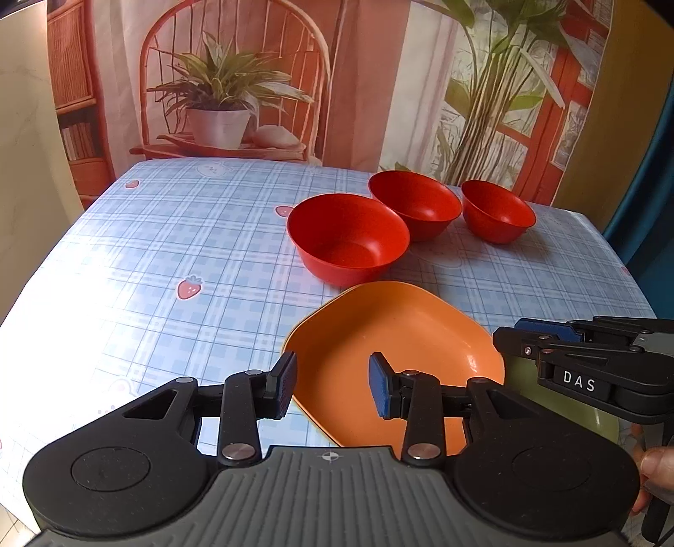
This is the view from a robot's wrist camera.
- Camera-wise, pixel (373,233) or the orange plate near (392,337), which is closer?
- The orange plate near (392,337)
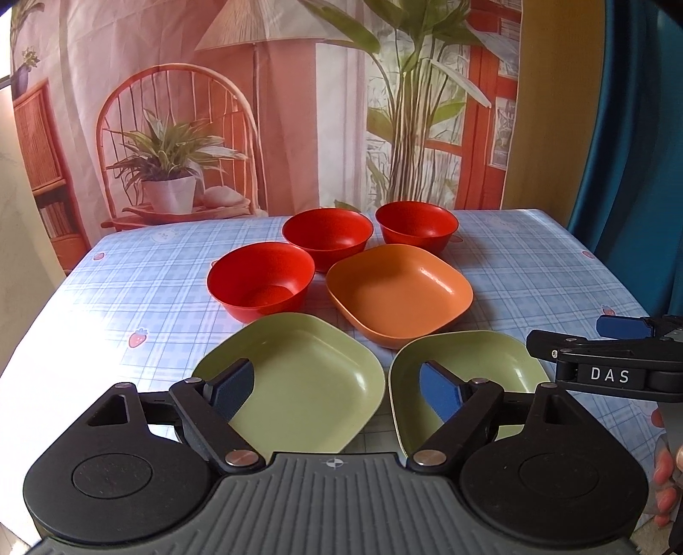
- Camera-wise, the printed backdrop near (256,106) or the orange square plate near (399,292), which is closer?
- The orange square plate
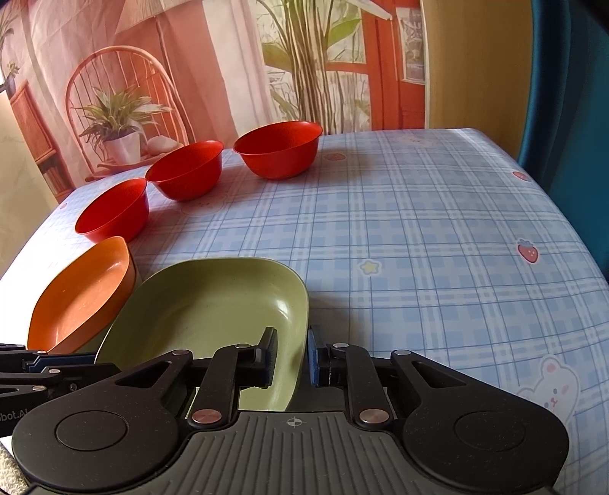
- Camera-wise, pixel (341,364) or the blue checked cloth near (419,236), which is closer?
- Pixel (341,364)
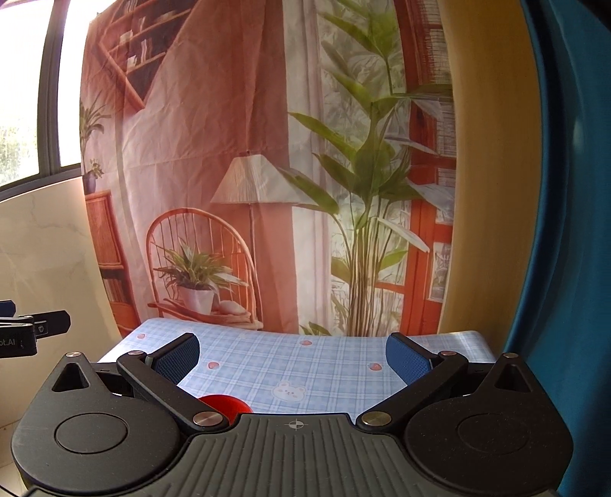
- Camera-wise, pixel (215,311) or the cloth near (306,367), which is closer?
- The cloth near (306,367)
